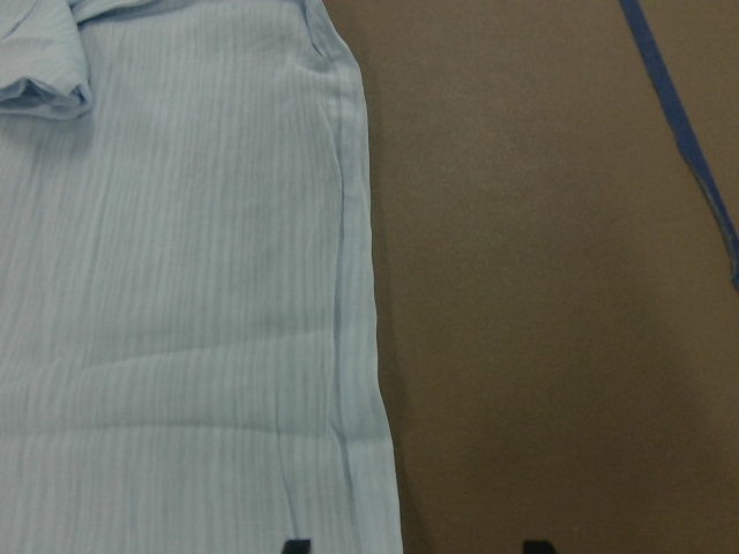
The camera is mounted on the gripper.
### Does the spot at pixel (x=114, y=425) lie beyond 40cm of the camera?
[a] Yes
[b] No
b

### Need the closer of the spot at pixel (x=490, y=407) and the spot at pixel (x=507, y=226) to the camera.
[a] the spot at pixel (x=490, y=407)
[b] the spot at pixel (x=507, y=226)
a

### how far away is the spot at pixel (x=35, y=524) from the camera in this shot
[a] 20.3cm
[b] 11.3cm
a

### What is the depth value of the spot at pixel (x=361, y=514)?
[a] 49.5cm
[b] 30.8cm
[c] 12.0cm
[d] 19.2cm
d

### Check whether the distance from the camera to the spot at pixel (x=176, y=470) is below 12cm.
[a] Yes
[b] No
b

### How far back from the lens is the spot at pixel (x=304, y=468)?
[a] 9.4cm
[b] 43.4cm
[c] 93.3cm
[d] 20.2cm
d

